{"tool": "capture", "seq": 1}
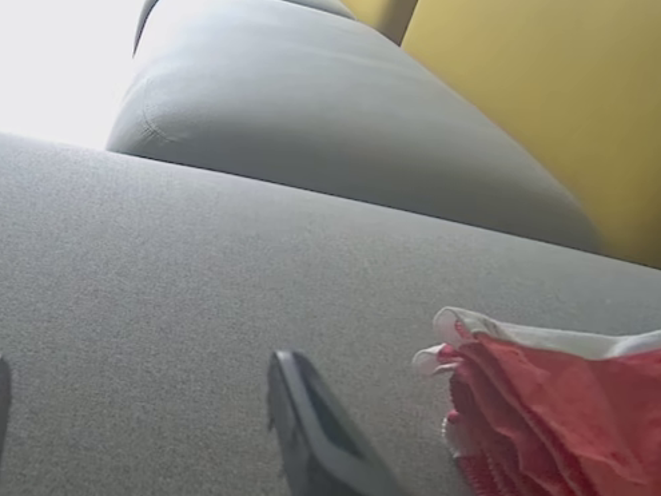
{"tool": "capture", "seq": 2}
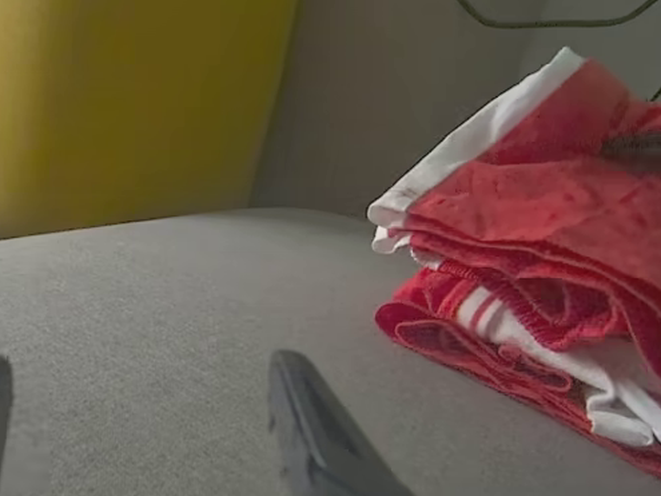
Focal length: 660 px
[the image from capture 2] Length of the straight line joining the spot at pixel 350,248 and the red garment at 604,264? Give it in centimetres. 23.5
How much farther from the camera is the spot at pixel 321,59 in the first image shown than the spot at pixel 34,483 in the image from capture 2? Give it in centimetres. 84.1
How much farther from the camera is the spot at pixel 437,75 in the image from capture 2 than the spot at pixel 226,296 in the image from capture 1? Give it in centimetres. 33.1
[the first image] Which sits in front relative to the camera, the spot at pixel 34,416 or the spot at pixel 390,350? spot at pixel 34,416
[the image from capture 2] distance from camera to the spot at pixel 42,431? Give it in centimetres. 19.3
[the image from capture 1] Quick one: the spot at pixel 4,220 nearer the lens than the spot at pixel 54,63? Yep.
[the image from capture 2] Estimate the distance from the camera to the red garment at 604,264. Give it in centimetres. 27.7
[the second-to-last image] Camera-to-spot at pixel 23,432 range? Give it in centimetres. 22.9
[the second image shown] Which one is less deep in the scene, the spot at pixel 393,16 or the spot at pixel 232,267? spot at pixel 232,267
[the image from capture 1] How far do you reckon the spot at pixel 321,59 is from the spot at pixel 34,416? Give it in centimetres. 85.6
